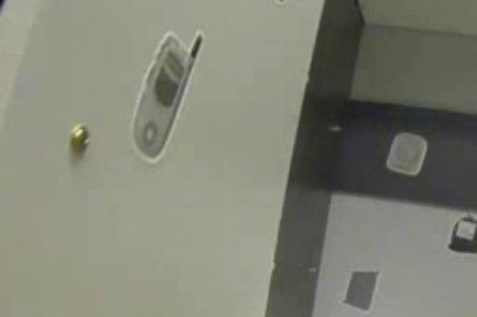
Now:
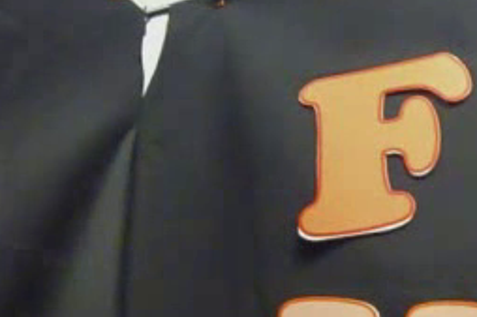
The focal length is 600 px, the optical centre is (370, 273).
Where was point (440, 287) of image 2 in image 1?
hidden
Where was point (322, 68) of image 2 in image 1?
out of view
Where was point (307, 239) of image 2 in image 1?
hidden
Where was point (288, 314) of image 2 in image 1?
hidden
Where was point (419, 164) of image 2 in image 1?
hidden
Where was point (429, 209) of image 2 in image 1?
hidden
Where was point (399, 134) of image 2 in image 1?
out of view
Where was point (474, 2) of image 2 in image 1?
out of view
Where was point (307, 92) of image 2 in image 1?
out of view
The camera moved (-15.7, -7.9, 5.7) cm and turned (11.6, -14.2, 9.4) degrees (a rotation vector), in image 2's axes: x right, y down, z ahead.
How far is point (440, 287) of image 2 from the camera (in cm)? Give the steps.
Same point in image 1: hidden, so can't triangulate
Depth by eye ≈ 89.7 cm
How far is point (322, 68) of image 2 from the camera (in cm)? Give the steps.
Same point in image 1: out of view, so can't triangulate
Depth by eye ≈ 100.3 cm
